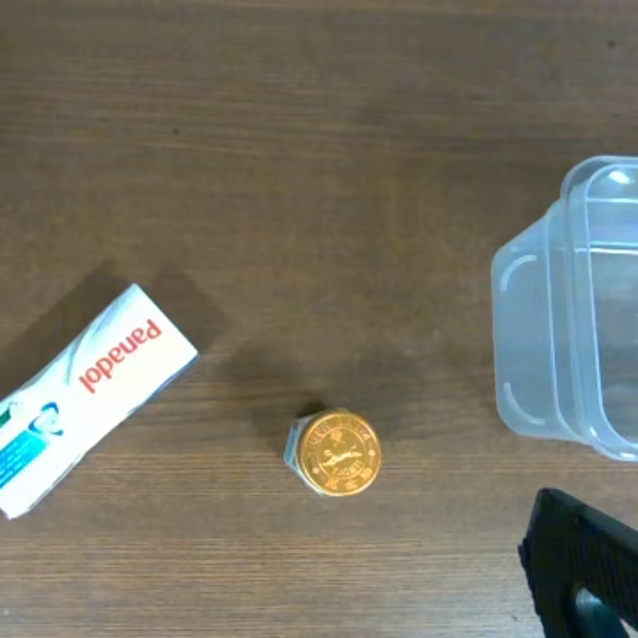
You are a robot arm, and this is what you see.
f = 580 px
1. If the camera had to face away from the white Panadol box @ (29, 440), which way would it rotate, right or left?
Right.
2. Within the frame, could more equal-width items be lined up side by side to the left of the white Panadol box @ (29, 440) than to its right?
No.
